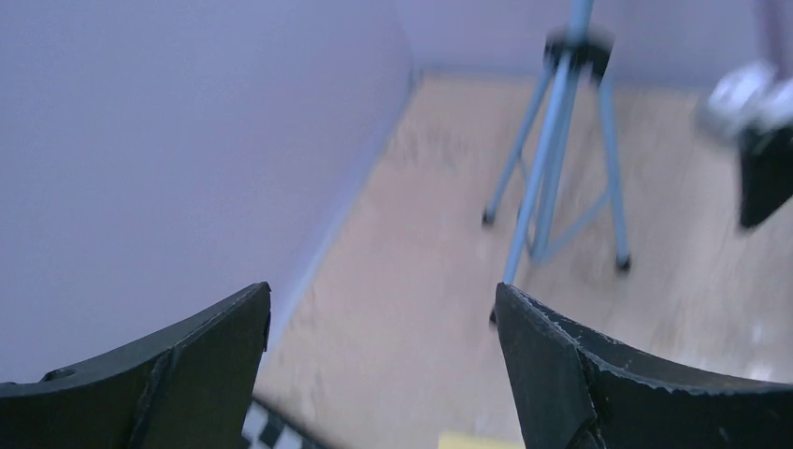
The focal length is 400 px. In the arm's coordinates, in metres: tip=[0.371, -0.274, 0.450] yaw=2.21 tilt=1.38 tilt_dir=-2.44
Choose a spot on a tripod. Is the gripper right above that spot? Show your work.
Tripod: pixel (576, 51)
Going straight down, the gripper lands at: (503, 414)
Error right in the picture ~ 0.130 m
Error up in the picture ~ 0.271 m
Picture right, in the arm's axes = (cos(yaw), sin(yaw)) = (cos(2.21), sin(2.21)) = (-0.597, 0.803)
Picture up, in the arm's axes = (-sin(yaw), cos(yaw)) = (-0.803, -0.597)
Move = error right * picture right + error up * picture up = 0.130 * (-0.597, 0.803) + 0.271 * (-0.803, -0.597) = (-0.295, -0.057) m
Goal = tip + move = (0.371, -0.274) + (-0.295, -0.057) = (0.076, -0.331) m
Distance to move = sqrt((-0.295)**2 + (-0.057)**2) = 0.300 m
Lined up (within 0.02 m)? 0.300 >= 0.02, so no
